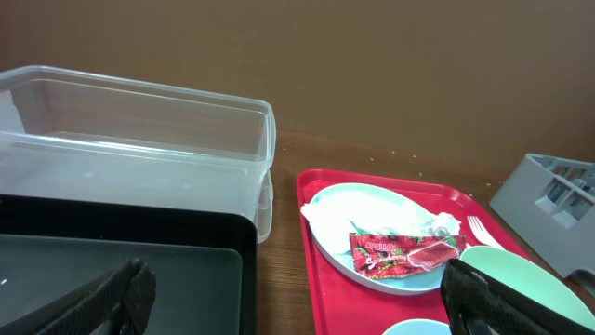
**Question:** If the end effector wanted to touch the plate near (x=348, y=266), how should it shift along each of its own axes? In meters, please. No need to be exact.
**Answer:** 0.05 m to the right, 0.16 m down, 0.17 m forward

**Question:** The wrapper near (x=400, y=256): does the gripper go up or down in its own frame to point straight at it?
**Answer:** down

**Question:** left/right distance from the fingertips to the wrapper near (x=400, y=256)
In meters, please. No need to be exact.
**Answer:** 0.11 m to the right

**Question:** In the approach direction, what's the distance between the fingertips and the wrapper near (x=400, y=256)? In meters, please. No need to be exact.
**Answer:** 0.18 m

